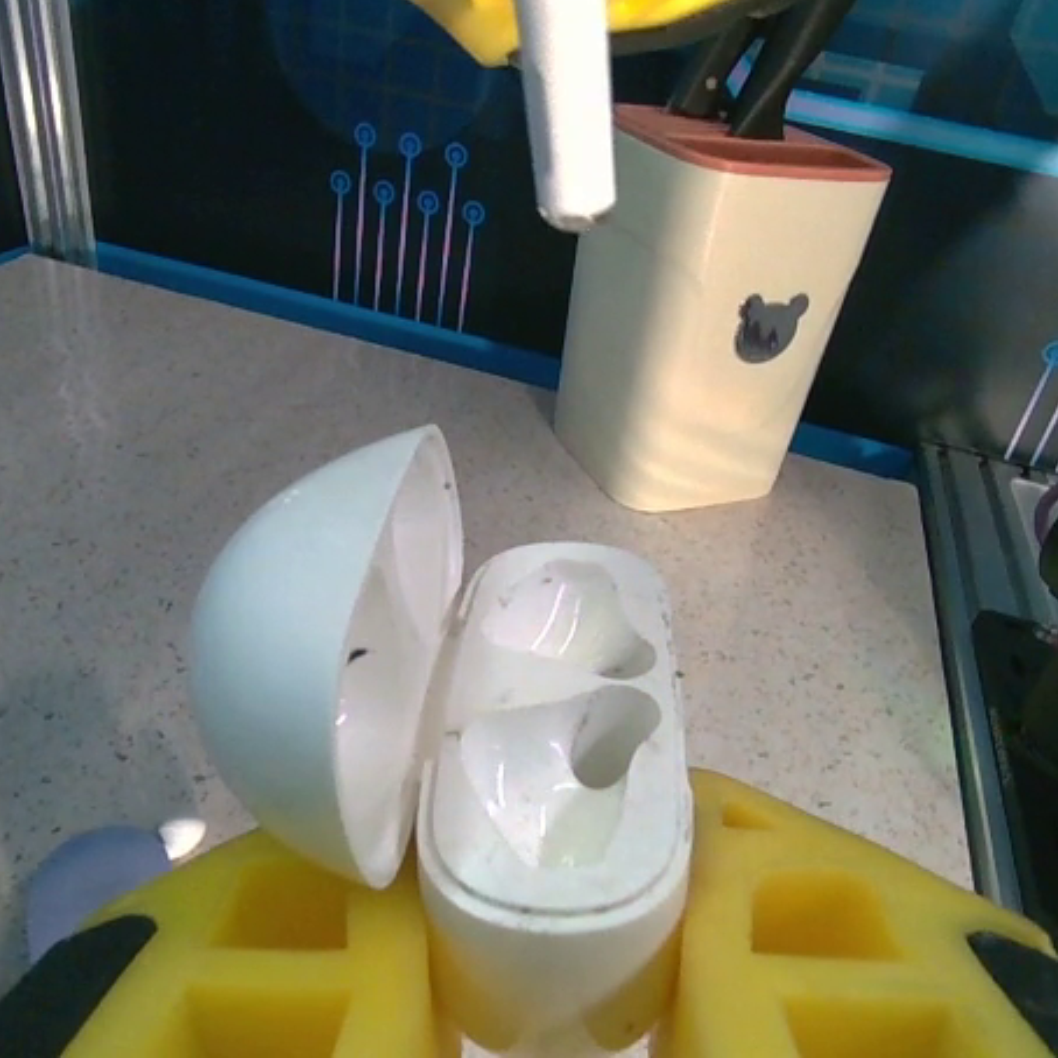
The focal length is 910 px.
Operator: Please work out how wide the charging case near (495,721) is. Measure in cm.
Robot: about 4.2 cm
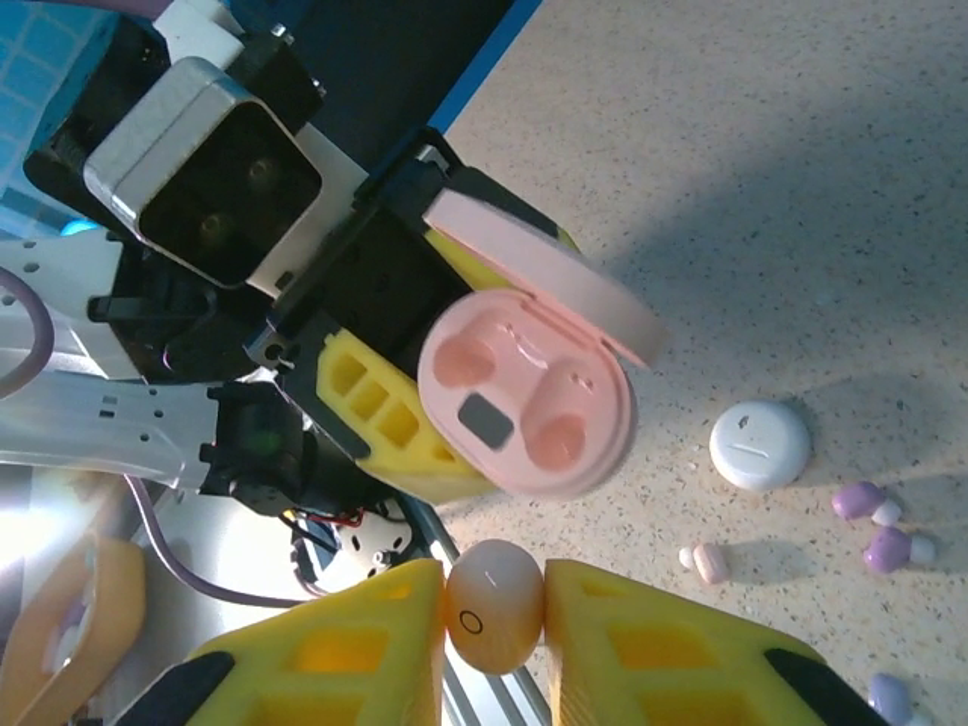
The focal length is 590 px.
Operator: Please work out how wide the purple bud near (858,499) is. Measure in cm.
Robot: about 2.2 cm
